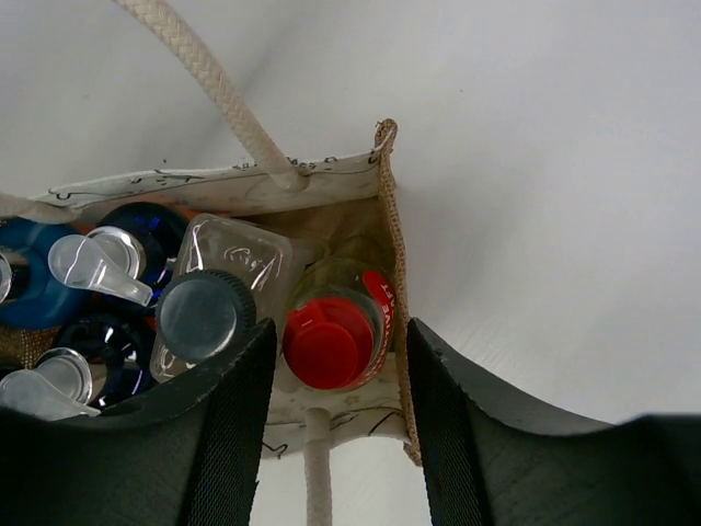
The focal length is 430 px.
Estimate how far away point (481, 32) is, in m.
0.320
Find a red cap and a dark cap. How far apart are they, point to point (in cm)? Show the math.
Red cap: pixel (330, 340), depth ≈ 12.3 cm
Dark cap: pixel (205, 309), depth ≈ 15.4 cm
Offset in the image plane ≈ 4.7 cm
Depth offset = 15.4 - 12.3 = 3.1 cm
Straight-line distance = √(offset in the image plane² + depth offset²) = √(4.7² + 3.1²) = 5.6 cm
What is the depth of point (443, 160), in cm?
32.5
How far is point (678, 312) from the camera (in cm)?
31.6
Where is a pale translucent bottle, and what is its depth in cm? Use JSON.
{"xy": [268, 260], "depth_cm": 17.0}
